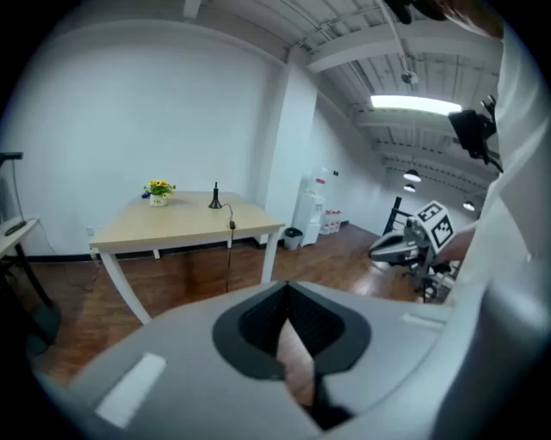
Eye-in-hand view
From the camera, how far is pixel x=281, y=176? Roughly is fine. I'd estimate 143 centimeters.
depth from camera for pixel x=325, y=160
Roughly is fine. Estimated at 209 centimeters.
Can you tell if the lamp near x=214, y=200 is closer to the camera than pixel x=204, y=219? no
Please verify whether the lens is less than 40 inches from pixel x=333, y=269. no
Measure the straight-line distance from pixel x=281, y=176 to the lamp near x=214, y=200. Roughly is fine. Somewhere around 86 centimeters.
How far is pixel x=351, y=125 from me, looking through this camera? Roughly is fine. That's 218 centimeters.
